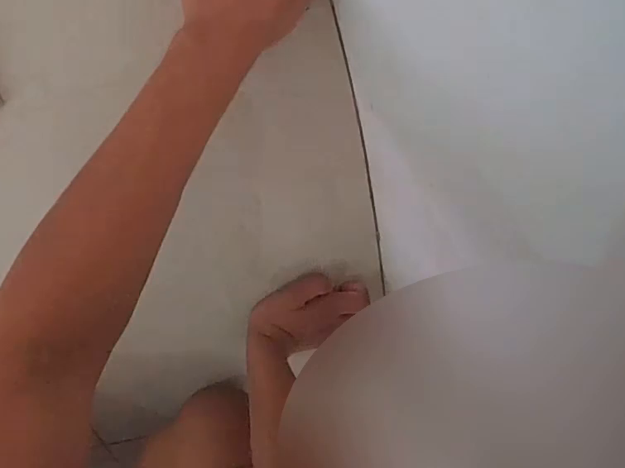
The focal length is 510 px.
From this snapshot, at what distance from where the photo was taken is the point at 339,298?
0.526m

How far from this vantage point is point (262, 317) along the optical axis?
514 mm

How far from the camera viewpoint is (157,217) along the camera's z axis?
12.11 inches

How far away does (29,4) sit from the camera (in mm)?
327

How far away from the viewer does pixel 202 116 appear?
0.306 metres

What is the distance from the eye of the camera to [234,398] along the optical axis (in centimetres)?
52.9
